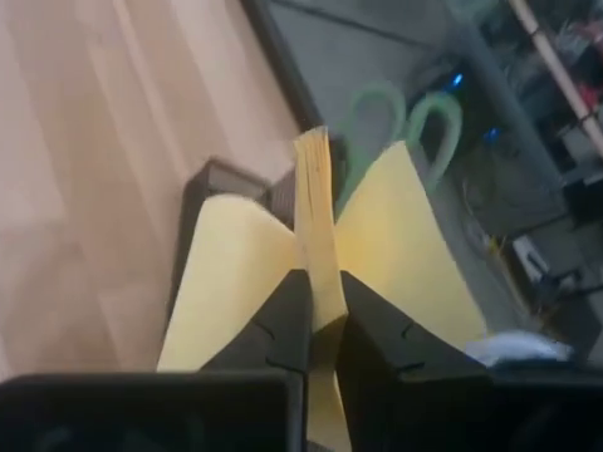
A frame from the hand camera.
distant one of the spot at (591,39), the spot at (68,249) ... The spot at (591,39)
measured depth of the spot at (519,279) ... 2.81 m
depth of the spot at (250,40) ... 0.43 m
far object the spot at (328,309) vs the spot at (555,146) ... The spot at (555,146)
the spot at (518,220) depth value ... 2.99 m
